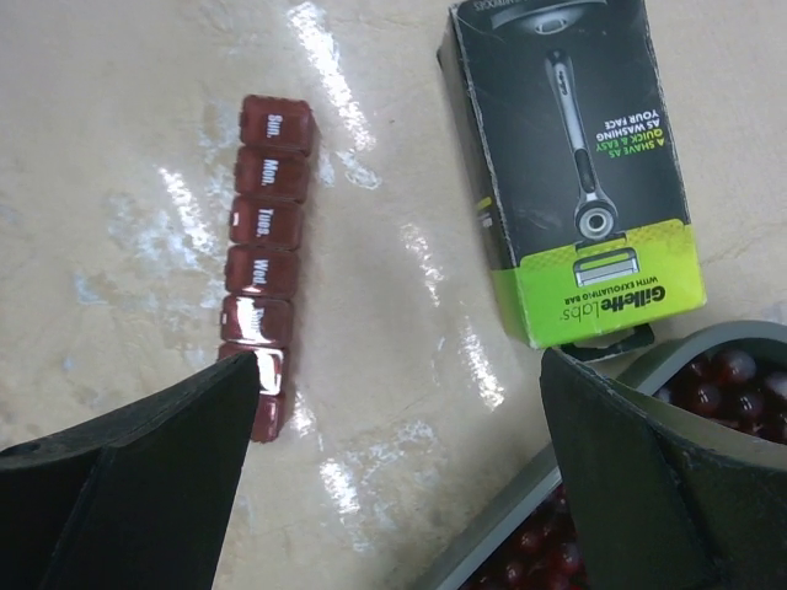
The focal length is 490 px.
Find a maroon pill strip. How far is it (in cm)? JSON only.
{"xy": [277, 125], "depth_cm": 27.1}
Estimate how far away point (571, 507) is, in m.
0.122
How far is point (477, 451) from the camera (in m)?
0.310
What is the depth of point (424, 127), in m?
0.296
